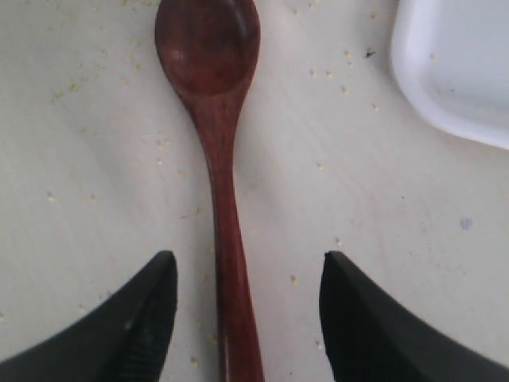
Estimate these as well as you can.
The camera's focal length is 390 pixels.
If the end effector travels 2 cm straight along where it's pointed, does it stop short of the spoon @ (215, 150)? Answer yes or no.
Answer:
Yes
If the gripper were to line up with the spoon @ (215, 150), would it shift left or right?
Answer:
Left
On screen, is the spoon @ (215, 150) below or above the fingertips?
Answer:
Above
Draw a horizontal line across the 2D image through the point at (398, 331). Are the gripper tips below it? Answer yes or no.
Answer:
No
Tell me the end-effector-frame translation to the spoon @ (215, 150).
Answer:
1.3 cm to the left, 2.9 cm up and 4.0 cm forward
